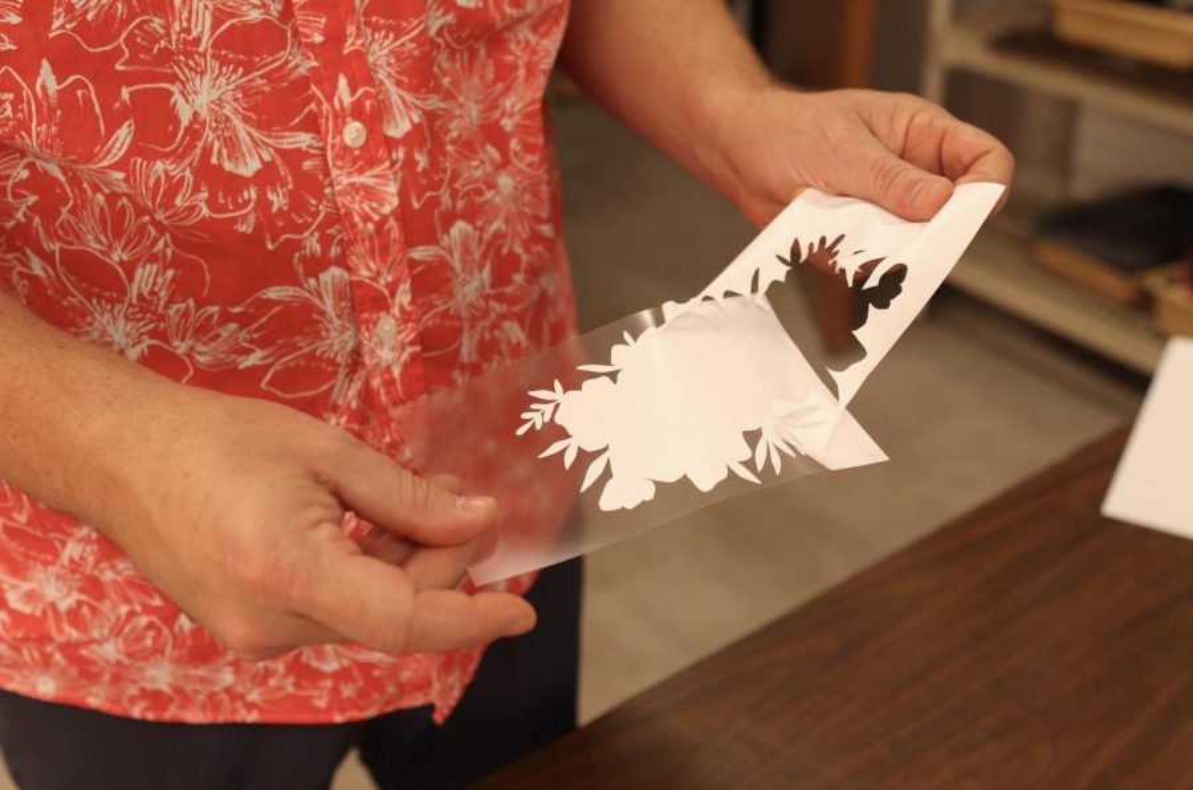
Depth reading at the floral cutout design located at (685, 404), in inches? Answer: Approximately 26.3 inches
